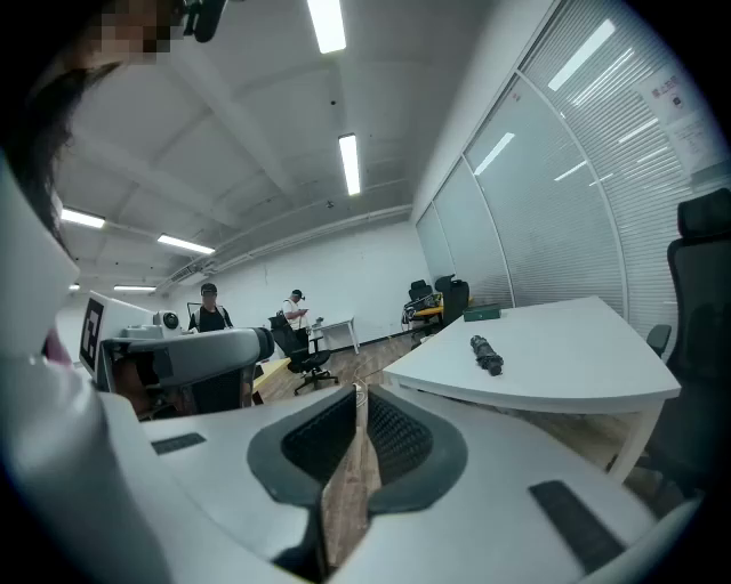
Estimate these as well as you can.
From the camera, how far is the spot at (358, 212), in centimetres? The depth is 372.4 centimetres.
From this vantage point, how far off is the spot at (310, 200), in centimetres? Somewhere near 344.9 centimetres.
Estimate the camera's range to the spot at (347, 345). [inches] Maybe 146.6 inches.
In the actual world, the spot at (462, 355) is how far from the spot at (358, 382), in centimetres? It's about 176.6 centimetres.
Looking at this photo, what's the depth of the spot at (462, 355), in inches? The depth is 26.1 inches.
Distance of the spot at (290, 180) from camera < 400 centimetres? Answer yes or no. yes
